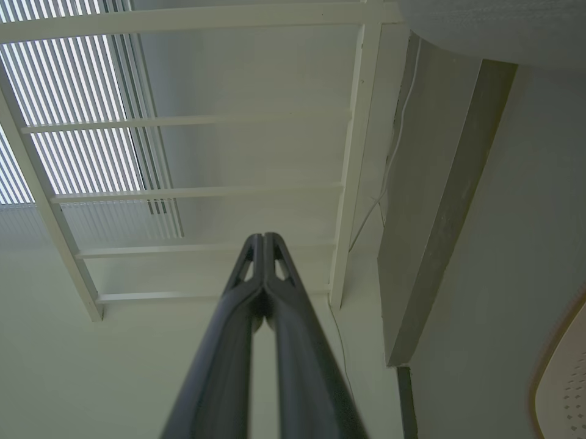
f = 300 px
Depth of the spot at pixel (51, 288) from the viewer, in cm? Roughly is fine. The depth is 95 cm.
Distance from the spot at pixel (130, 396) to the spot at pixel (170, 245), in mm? I'd say 505 mm.
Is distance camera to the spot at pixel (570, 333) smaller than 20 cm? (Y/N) N
